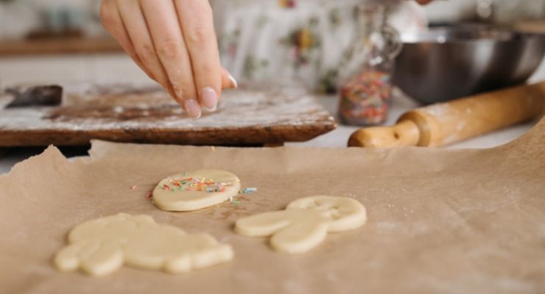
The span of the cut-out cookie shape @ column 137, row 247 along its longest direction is 115 millimetres.
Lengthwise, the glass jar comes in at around 126 millimetres.
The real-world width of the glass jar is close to 52 millimetres.
